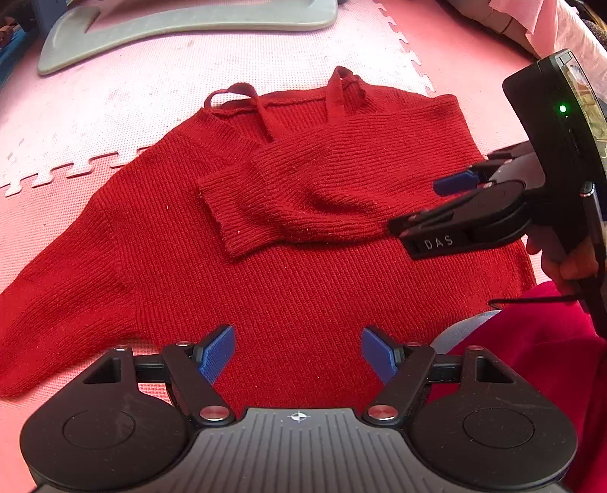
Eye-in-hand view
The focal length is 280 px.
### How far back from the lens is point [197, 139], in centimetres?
about 30.2cm

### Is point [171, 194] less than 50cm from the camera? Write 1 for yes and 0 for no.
1

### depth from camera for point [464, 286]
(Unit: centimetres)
about 31.5cm

